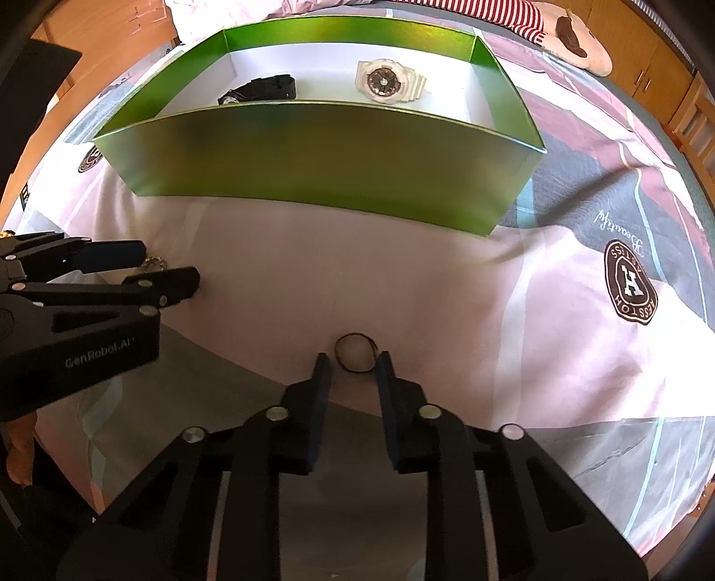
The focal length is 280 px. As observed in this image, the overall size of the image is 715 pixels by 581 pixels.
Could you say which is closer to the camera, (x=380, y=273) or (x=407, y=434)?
(x=407, y=434)

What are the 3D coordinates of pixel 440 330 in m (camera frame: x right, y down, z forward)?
(0.045, 0.020, 0.134)

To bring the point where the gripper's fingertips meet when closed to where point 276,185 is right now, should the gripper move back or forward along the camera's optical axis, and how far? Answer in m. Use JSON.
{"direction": "forward", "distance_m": 0.019}

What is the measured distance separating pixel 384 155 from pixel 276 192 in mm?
72

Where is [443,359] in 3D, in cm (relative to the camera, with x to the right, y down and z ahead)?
(4.5, 3.4, 12.9)

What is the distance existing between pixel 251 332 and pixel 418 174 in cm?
11.4

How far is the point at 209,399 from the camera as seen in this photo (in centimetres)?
12.0

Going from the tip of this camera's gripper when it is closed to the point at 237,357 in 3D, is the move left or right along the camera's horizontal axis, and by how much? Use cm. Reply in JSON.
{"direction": "left", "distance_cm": 6.0}

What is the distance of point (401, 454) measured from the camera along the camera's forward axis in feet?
0.211

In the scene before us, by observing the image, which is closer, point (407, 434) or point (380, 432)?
point (407, 434)

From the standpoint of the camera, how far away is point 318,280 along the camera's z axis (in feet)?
0.471

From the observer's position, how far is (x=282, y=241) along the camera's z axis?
0.152m

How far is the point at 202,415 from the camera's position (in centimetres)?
11.7

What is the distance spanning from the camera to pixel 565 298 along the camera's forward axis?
140mm

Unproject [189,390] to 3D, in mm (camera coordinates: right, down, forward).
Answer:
(-87, 53, 121)

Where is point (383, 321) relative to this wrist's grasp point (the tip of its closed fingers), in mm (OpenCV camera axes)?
(14, -22, 7)

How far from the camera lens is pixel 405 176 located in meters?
0.125

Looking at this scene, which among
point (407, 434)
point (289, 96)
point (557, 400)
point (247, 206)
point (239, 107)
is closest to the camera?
point (407, 434)

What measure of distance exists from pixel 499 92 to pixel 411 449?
0.683ft

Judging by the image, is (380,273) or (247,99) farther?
(247,99)

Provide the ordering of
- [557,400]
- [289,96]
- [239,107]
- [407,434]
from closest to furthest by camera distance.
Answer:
[407,434], [239,107], [557,400], [289,96]

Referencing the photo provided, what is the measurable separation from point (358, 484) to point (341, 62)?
35.6 cm

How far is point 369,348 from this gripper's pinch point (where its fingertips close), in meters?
0.012

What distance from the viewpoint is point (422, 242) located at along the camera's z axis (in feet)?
0.498

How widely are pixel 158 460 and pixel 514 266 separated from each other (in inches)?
7.29

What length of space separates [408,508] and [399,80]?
0.954ft

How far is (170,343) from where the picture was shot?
0.130m
